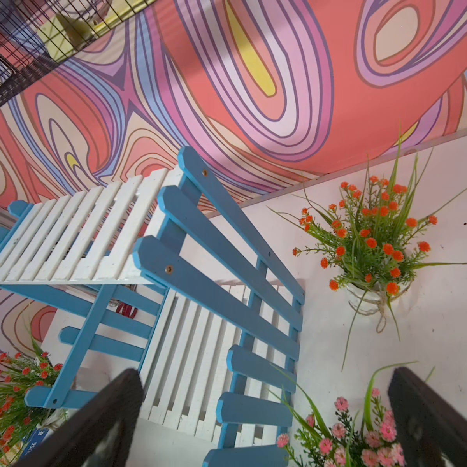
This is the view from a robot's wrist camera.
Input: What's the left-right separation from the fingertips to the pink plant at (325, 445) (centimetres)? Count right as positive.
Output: 4.2
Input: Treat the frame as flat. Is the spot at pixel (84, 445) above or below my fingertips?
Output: below
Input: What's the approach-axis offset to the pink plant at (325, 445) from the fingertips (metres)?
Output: 0.047
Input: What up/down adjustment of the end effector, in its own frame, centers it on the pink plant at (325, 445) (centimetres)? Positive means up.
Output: -13.2
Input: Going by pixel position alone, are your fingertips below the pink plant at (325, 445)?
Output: no
